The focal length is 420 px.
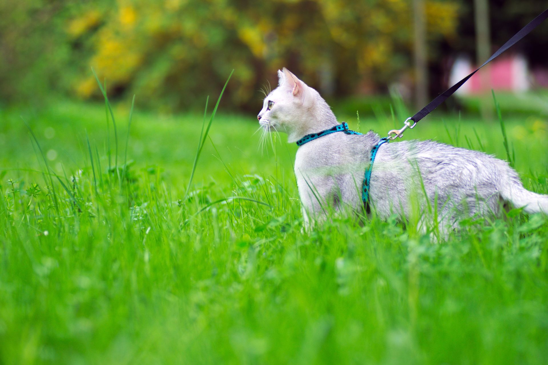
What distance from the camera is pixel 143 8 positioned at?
13.7m

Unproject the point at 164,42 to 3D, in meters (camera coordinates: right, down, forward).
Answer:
(-4.06, -5.21, 15.74)

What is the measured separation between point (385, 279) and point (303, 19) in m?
13.9

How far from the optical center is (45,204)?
8.97 ft

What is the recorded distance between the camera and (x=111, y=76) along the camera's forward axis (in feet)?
54.6

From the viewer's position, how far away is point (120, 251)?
1887 mm

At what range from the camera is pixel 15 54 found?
7.91m

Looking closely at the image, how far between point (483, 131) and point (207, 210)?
6.28 meters

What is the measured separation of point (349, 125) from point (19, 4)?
6960 mm

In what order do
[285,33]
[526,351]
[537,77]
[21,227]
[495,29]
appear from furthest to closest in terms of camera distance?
[537,77], [495,29], [285,33], [21,227], [526,351]

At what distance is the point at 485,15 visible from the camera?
567 inches

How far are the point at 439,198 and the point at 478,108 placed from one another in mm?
23852

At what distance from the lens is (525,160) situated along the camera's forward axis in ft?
15.5

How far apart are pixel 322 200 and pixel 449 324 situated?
3.55 ft

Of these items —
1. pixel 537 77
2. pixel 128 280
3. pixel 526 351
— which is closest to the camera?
pixel 526 351

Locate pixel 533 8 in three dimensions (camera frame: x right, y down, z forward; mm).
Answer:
(11505, -7702, 18781)

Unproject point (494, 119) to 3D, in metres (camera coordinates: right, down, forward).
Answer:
(8.59, -2.47, 16.50)

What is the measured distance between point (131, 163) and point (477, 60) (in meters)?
21.7

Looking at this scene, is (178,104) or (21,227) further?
(178,104)

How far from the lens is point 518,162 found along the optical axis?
594 centimetres

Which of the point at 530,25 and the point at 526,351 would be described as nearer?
the point at 526,351

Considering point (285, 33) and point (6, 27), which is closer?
point (6, 27)

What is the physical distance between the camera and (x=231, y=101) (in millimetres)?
16734
